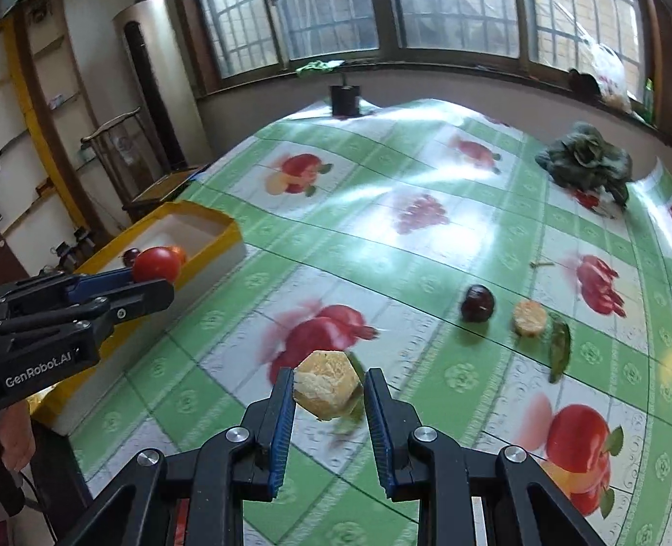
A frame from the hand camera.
the point at (359, 427) distance to camera	16.8 cm
range the point at (136, 409) to the point at (235, 445)	19.7 cm
less depth (the point at (390, 103) vs the point at (186, 249))	the point at (186, 249)
the point at (374, 160) distance from viewpoint	41.7 cm
the point at (186, 249) to the point at (374, 160) dist	28.7 cm
the point at (235, 445) distance from lens	6.6 cm
